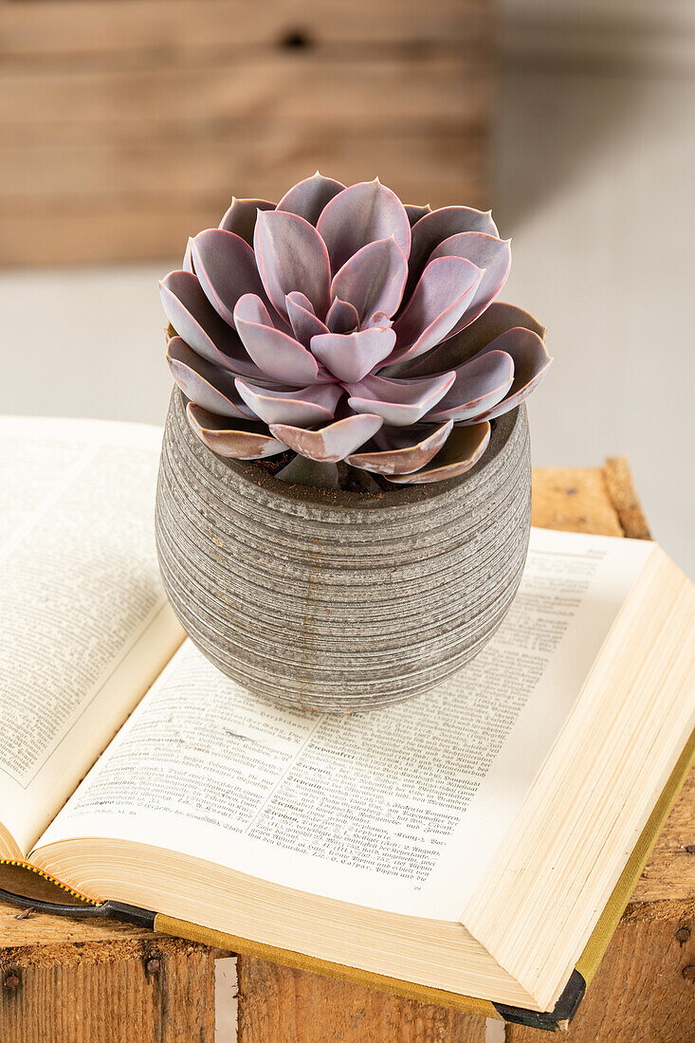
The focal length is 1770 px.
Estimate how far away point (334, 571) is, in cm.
56.1
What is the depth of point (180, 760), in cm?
60.9
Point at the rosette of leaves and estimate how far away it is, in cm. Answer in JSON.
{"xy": [349, 333], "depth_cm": 56.7}
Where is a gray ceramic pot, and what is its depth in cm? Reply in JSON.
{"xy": [341, 572], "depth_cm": 56.1}
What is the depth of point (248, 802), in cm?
59.5
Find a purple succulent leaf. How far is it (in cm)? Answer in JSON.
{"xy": [468, 340], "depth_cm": 58.2}
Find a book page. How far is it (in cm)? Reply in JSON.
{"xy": [371, 763], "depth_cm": 61.5}
